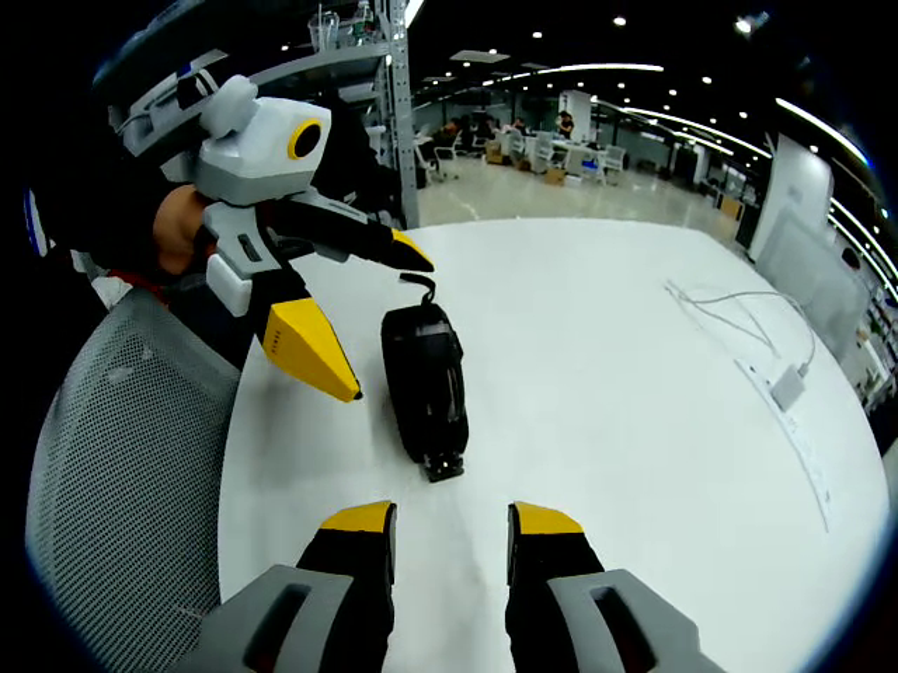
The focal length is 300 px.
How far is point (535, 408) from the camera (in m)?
0.218
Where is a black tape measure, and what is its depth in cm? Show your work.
Pixel: (424, 383)
Opposite edges: (387, 382), (462, 372)
Size in the image = sqrt((462 - 387)**2 + (382 - 372)**2) = 76 px
True size ~ 4.5 cm
Depth = focal length * true size / size in the image = 300 * 4.5 / 76 = 17.8 cm
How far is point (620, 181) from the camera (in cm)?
349.2
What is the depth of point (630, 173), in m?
3.816
